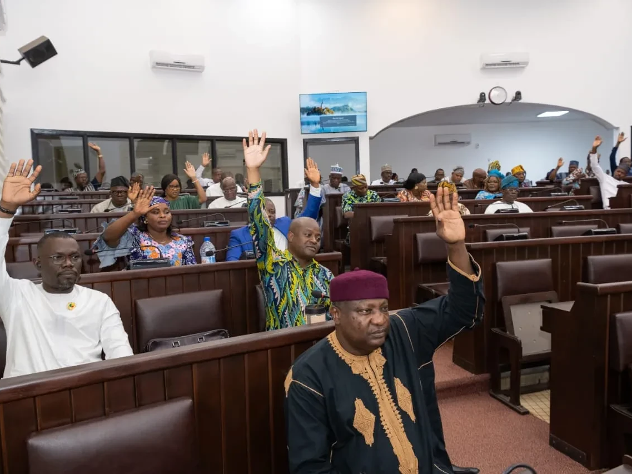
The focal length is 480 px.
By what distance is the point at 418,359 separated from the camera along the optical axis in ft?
5.38

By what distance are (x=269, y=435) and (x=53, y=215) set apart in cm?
384

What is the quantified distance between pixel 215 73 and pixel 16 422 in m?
8.62

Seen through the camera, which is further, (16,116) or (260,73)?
(260,73)

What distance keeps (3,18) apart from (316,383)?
6.74 m

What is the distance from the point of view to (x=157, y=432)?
1329mm

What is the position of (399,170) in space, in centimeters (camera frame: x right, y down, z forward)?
(243, -193, 1412)

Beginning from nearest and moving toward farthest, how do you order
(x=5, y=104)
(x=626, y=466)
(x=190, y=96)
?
(x=626, y=466), (x=5, y=104), (x=190, y=96)

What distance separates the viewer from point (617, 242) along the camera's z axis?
370 centimetres

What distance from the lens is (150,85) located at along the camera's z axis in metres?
8.47

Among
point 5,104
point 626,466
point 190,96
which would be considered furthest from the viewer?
point 190,96

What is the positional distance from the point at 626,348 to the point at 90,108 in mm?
8155

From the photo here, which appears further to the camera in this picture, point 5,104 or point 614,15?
point 614,15

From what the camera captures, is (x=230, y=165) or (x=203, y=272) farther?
(x=230, y=165)

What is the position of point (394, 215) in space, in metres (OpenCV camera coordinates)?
(0.85, -0.23, 5.19)

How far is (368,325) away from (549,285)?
2.20m

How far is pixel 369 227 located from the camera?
16.2 feet

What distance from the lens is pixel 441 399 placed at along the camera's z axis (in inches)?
117

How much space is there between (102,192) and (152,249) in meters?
4.19

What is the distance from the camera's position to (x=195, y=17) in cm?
883

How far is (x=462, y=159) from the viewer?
46.8 ft

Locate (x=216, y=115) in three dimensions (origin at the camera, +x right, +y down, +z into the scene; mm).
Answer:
(-1863, -2281, 9081)

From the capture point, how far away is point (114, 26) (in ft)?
26.6
